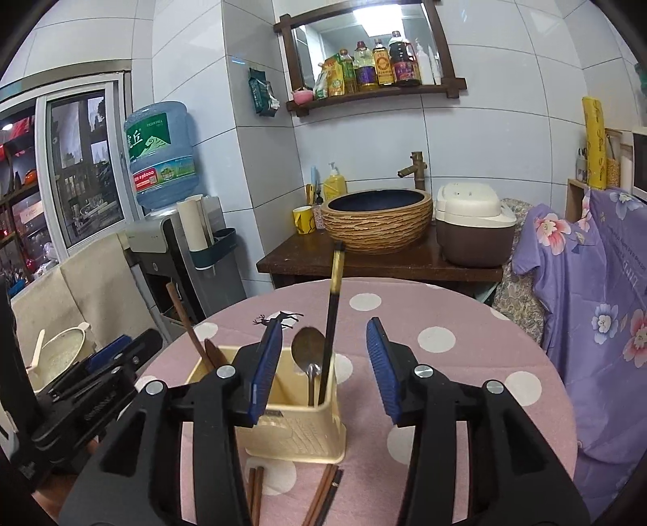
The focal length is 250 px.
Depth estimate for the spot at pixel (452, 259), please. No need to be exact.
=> Around 24 inches
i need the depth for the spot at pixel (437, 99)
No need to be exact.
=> Around 30 inches
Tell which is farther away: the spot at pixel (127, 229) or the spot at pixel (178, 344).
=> The spot at pixel (127, 229)
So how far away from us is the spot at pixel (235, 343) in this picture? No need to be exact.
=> Around 19 inches
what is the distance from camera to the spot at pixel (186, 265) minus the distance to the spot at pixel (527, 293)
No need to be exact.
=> Around 9 inches
